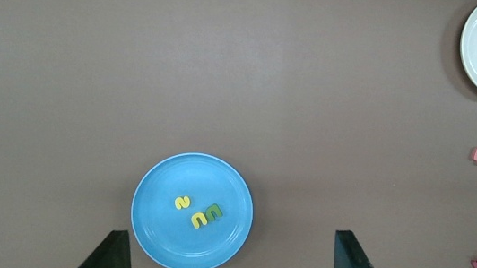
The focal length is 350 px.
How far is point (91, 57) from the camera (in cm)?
57.9
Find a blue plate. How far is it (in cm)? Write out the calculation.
Pixel: (168, 236)
Edge pixels: (131, 212), (252, 212)
Size in pixels = 252 - 131 = 121 px
Actual size ≈ 19.9 cm
Depth = focal length · actual size / size in pixels = 350 · 19.9 / 121 = 57.6 cm
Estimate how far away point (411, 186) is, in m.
0.628
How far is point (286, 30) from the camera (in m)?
0.608
